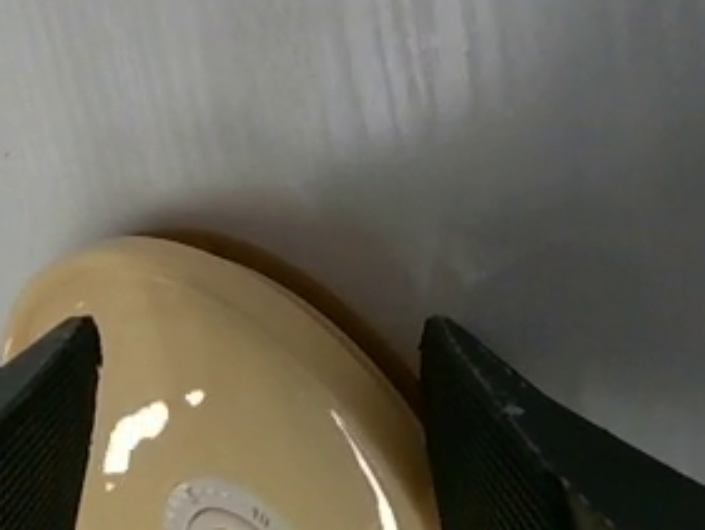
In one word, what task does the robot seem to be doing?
Grasping

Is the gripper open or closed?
The gripper is open, with its two black fingers apart.

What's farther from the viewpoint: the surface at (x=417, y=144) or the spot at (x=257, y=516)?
The spot at (x=257, y=516)

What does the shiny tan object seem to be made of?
It seems to be made of glazed ceramic or glossy plastic.

